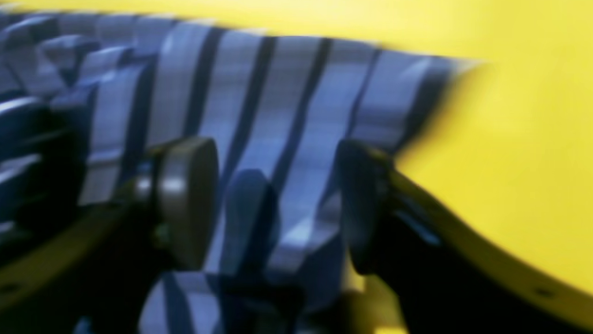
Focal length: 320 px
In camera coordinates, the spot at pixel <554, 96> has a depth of 177 mm.
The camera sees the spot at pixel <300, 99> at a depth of 157 mm.
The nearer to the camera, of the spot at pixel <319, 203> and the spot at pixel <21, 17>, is the spot at pixel <319, 203>.
